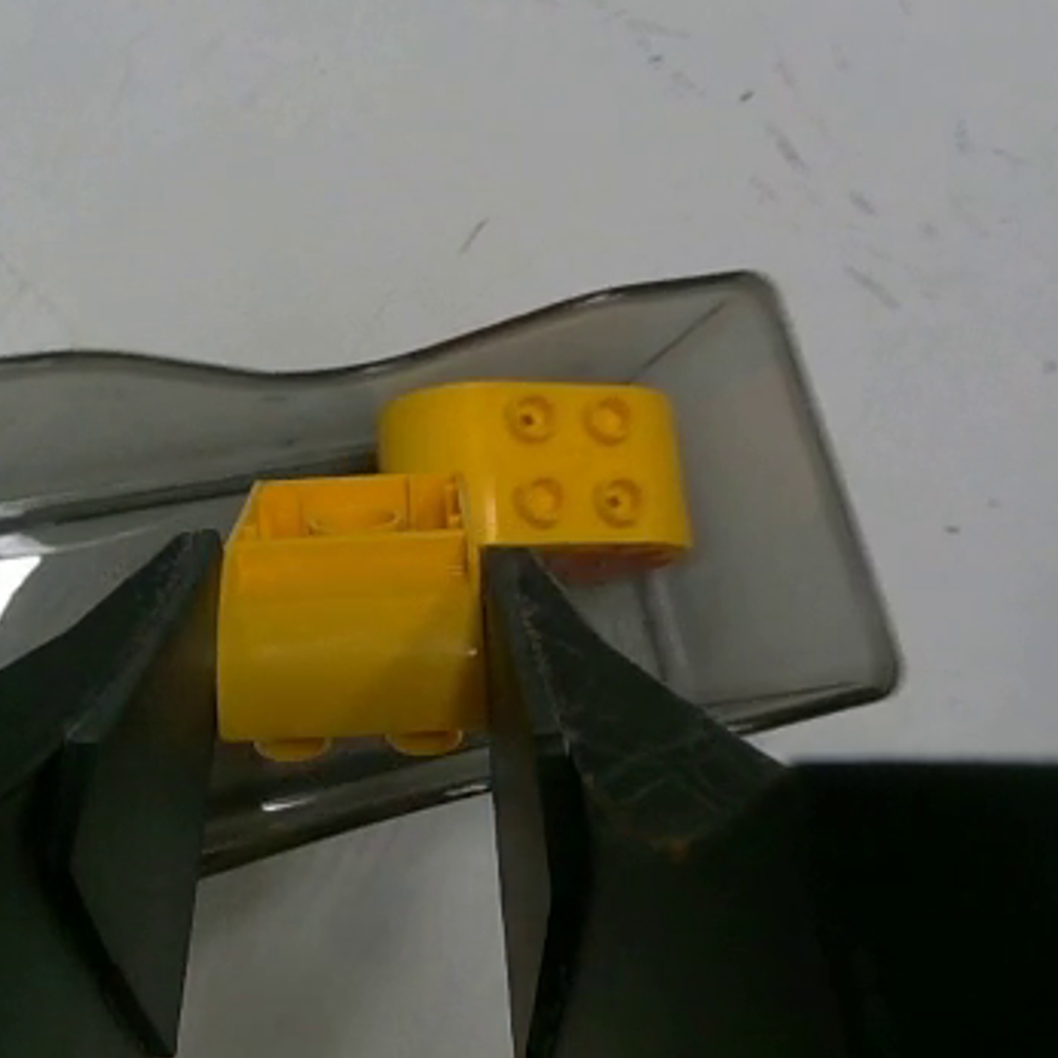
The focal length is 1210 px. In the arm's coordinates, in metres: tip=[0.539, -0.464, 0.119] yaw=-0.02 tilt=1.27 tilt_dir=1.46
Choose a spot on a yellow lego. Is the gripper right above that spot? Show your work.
Yellow lego: pixel (350, 637)
Spot straight below the gripper: (355, 571)
Gap right in the image ≈ -0.003 m
Gap up in the image ≈ -0.010 m
Image right, in the arm's axes = (cos(yaw), sin(yaw)) = (cos(-0.02), sin(-0.02)) = (1.000, -0.020)
Image up, in the arm's axes = (-sin(yaw), cos(yaw)) = (0.020, 1.000)
Move = gap right * image right + gap up * image up = -0.003 * (1.000, -0.020) + (-0.010) * (0.020, 1.000) = (-0.003, -0.010) m
Target = tip + move = (0.539, -0.464) + (-0.003, -0.010) = (0.536, -0.474) m
Length of the move = sqrt((-0.003)^2 + (-0.010)^2) = 0.010 m
Lined up (within 0.02 m)? 0.010 < 0.02, so yes
